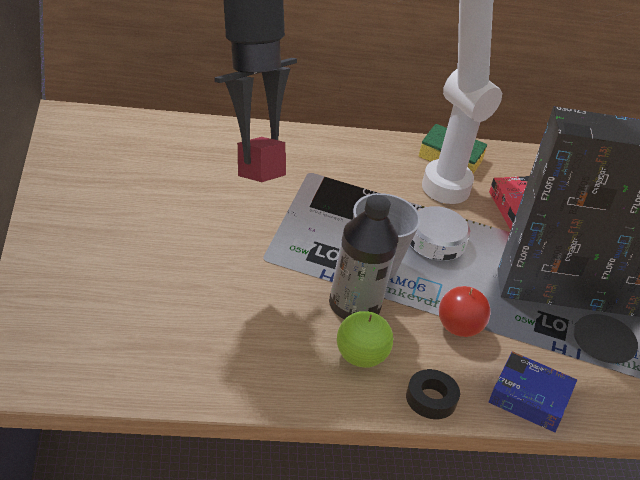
### Report the depth value at the block at <263, 159>.
4.3 feet.

### At what distance from the camera does the box at <533, 391> appear?
4.3 feet.

### how far away is the spot at pixel <286, 108> from the camera in this shot
6.3 feet.

### Quick check: how far is the spot at pixel <299, 367> from the bottle at <364, 260>?
0.5 feet.

### Could you work out the distance between the block at <263, 159> and the box at <533, 391>?
1.4 feet.

### Give me the depth of the bottle at <364, 260>.
4.4 feet.

